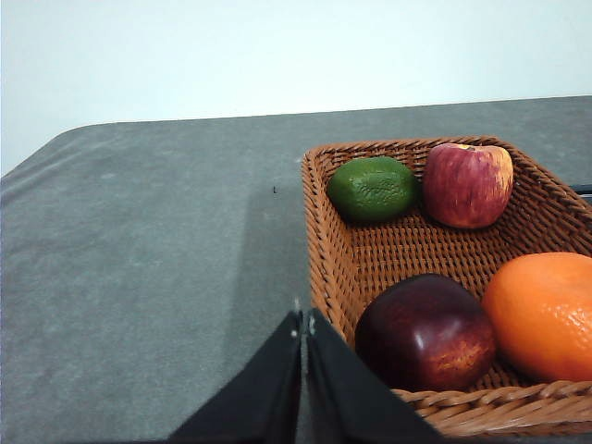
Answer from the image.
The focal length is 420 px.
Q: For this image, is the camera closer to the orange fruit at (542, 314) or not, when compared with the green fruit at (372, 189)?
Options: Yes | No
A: Yes
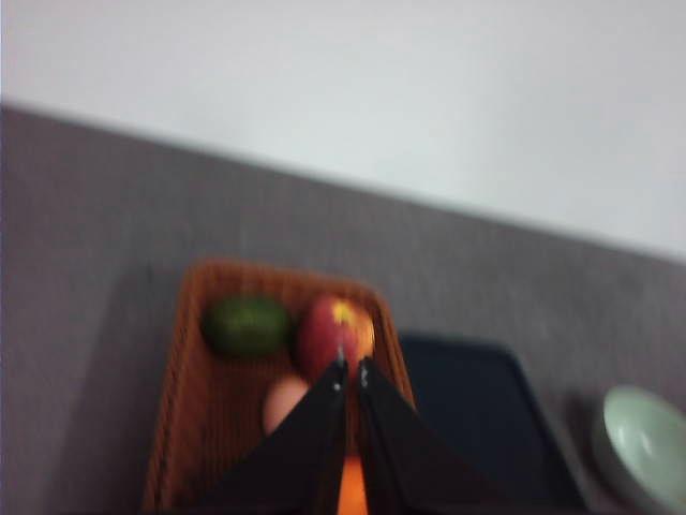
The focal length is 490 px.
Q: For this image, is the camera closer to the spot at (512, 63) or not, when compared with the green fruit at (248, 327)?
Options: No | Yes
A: No
